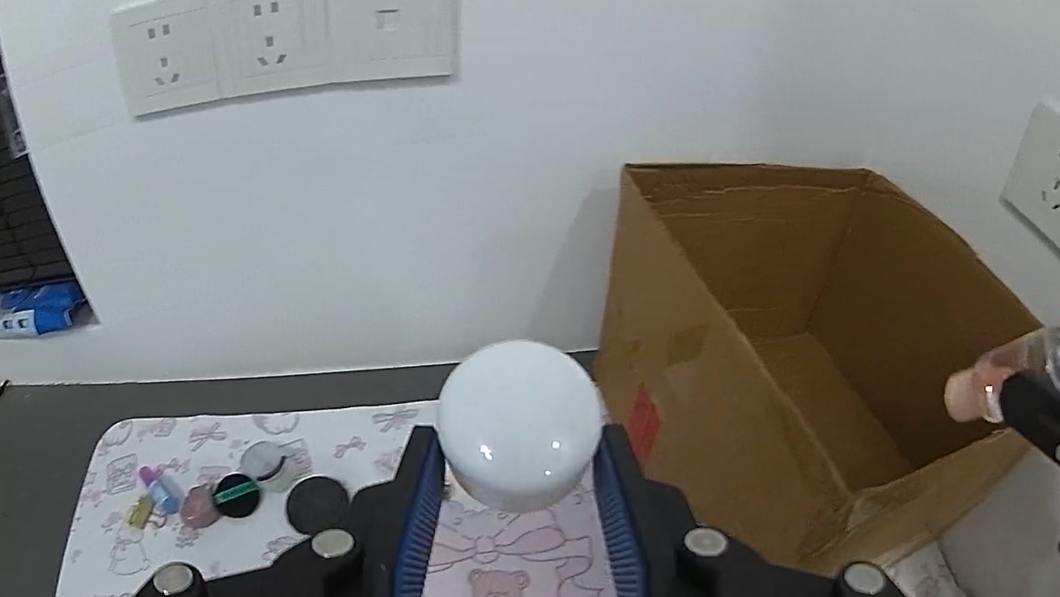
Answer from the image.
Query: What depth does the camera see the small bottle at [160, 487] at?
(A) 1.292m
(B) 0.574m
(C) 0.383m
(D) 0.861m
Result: (C) 0.383m
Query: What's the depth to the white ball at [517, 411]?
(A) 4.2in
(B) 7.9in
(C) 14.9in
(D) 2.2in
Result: (A) 4.2in
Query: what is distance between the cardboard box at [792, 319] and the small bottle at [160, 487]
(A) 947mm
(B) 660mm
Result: (B) 660mm
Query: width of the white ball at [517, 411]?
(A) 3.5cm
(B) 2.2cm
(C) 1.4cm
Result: (A) 3.5cm
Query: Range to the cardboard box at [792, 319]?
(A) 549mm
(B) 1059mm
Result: (A) 549mm
